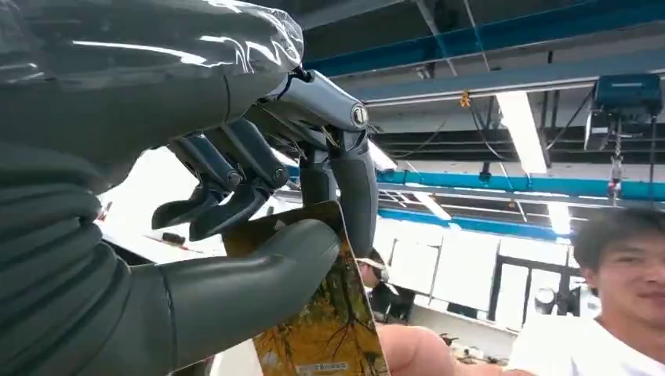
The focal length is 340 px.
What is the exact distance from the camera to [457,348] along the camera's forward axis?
93.28 inches

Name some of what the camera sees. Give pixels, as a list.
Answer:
- card (325,329)
